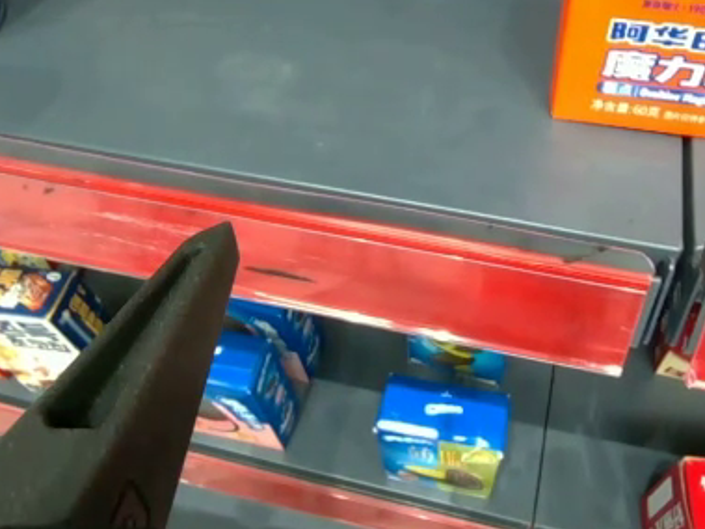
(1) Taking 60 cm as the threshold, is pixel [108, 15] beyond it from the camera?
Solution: no
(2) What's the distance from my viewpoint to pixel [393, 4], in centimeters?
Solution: 29.0 cm
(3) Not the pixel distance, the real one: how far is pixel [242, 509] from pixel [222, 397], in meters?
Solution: 0.295 m
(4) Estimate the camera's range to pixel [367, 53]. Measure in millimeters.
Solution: 272 mm
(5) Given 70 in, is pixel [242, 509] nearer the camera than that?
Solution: yes
